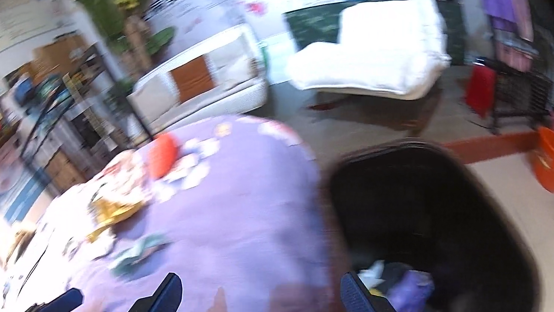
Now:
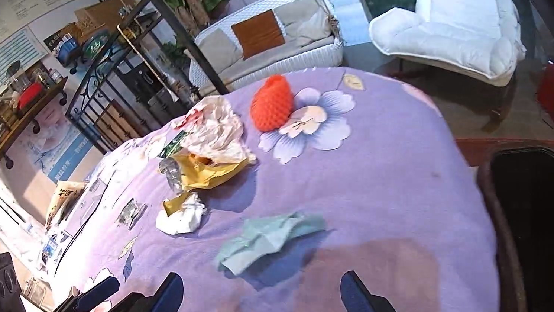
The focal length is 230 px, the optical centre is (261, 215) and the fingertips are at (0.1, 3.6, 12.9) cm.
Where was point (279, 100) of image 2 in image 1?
[163, 154]
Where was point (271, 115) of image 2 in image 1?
[158, 166]
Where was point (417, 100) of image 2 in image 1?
[265, 135]
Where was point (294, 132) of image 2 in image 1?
[174, 177]
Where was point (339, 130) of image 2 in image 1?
[201, 171]
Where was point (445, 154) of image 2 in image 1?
[263, 176]
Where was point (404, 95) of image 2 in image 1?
[255, 133]
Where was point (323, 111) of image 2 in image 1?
[196, 157]
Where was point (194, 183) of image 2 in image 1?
[105, 220]
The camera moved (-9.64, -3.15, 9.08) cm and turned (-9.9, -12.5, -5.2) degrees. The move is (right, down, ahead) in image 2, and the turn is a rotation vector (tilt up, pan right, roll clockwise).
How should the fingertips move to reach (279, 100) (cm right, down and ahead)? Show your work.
Match in image 1: (163, 154)
Lens distortion: too large to triangulate
Depth by eye ≈ 26.5 cm
Right of the camera ≈ 2.3 cm
Down from the camera ≈ -14.5 cm
Offset = (right, down, depth) - fingertips = (2.3, -14.5, 26.5) - (0.1, 3.6, 12.9) = (2.2, -18.1, 13.6) cm
Between the fingers? no
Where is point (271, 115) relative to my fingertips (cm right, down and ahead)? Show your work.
Match in image 1: (158, 166)
Lens distortion: too large to triangulate
Depth by eye ≈ 27.9 cm
Right of the camera ≈ 1.3 cm
Down from the camera ≈ -13.0 cm
Offset = (right, down, depth) - fingertips = (1.3, -13.0, 27.9) - (0.1, 3.6, 12.9) = (1.2, -16.6, 15.0) cm
Between the fingers? no
